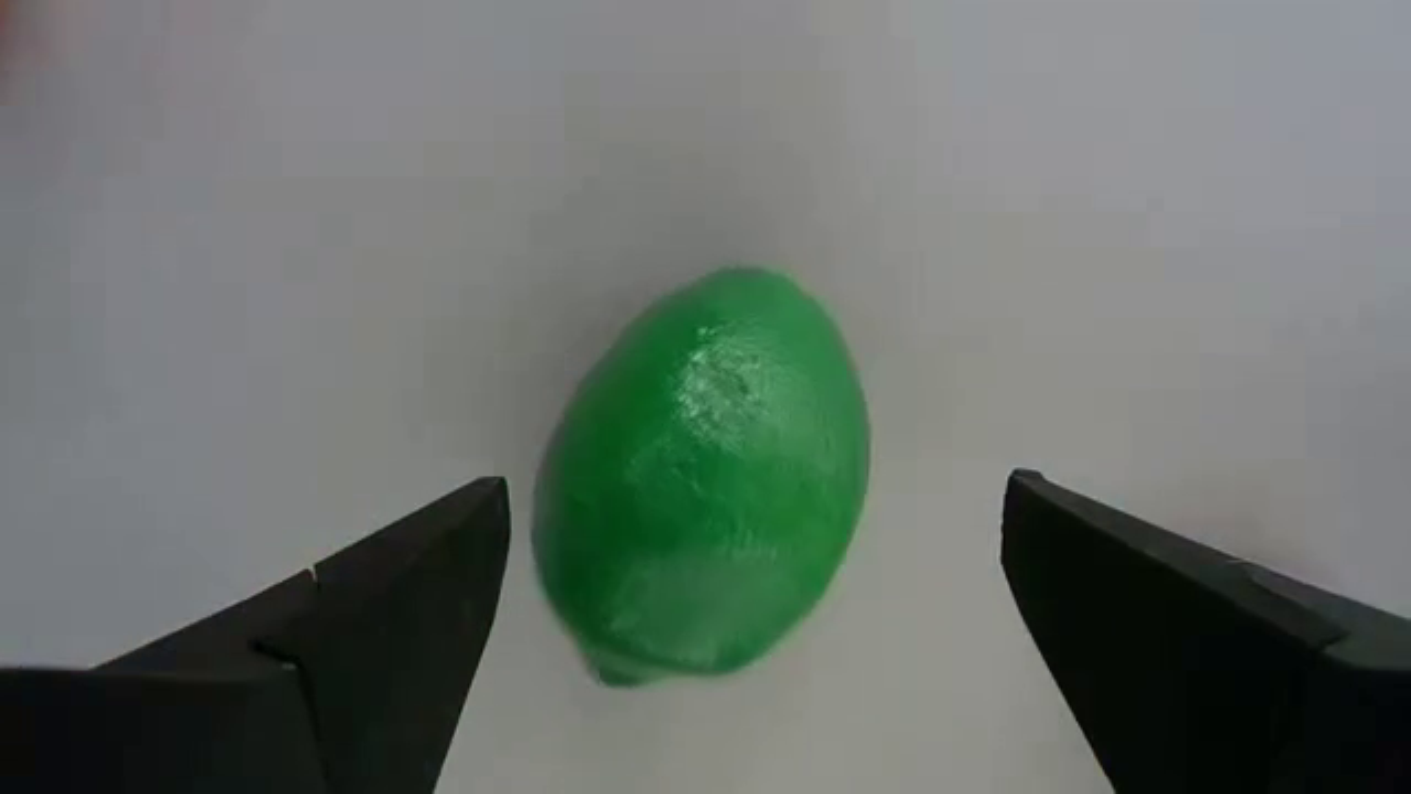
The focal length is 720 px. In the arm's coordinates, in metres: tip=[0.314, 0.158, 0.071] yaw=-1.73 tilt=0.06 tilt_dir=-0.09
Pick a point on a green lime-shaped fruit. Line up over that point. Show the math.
Green lime-shaped fruit: at (706, 468)
Spot straight below the gripper: (757, 444)
Gap right in the image ≈ -0.010 m
Gap up in the image ≈ -0.004 m
Image right, in the arm's axes = (cos(yaw), sin(yaw)) = (cos(-1.73), sin(-1.73)) = (-0.159, -0.987)
Image up, in the arm's axes = (-sin(yaw), cos(yaw)) = (0.987, -0.159)
Move = gap right × image right + gap up × image up = -0.010 × (-0.159, -0.987) + (-0.004) × (0.987, -0.159) = (-0.002, 0.011) m
Goal = tip + move = (0.314, 0.158) + (-0.002, 0.011) = (0.312, 0.169) m
Distance to move = √((-0.002)² + 0.011²) = 0.011 m
Already lined up (within 0.02 m)? 0.011 < 0.02, so yes
